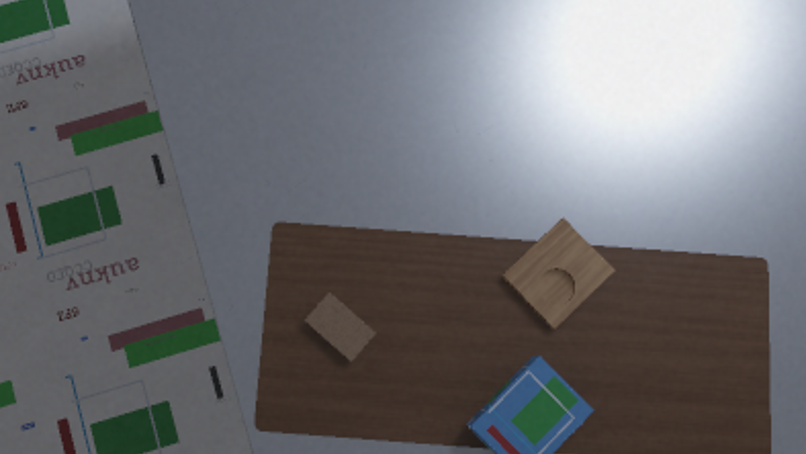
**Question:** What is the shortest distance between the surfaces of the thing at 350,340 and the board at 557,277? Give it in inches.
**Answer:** 5.8

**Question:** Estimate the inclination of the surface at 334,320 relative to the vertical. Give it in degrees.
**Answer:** 90

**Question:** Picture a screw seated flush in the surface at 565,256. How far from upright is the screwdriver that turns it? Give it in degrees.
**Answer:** 1

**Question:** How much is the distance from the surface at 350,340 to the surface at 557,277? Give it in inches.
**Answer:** 9.1

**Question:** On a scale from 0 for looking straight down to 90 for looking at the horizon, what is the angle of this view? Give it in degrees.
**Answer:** 10

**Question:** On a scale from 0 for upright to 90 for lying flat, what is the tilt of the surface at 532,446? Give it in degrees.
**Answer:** 90

